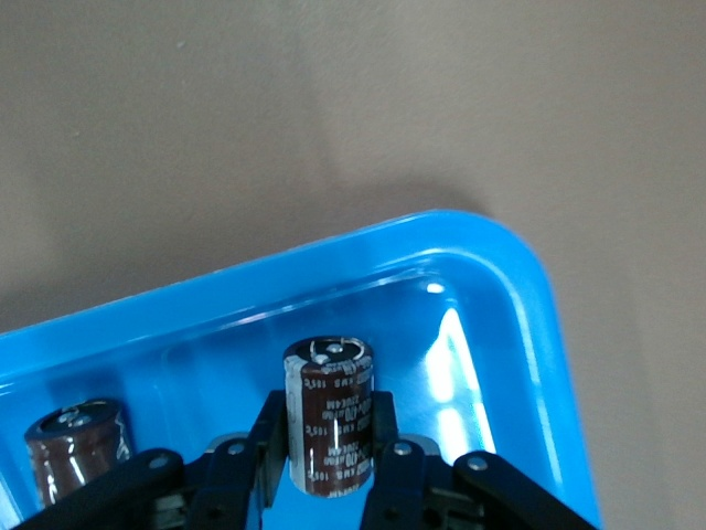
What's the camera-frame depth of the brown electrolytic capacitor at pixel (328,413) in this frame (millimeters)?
The brown electrolytic capacitor at pixel (328,413) sits about 133 millimetres away.
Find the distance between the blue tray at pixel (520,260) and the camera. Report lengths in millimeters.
Roughly 127 millimetres from the viewpoint.
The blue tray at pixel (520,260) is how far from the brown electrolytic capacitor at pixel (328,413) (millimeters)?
The distance is about 75 millimetres.
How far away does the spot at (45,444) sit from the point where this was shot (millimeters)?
Looks like 144 millimetres.
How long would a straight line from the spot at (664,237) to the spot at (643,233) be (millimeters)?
My estimate is 8 millimetres.
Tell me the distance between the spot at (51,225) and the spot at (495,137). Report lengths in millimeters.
approx 169 millimetres
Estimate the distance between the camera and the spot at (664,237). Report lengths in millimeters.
The spot at (664,237) sits about 162 millimetres away.
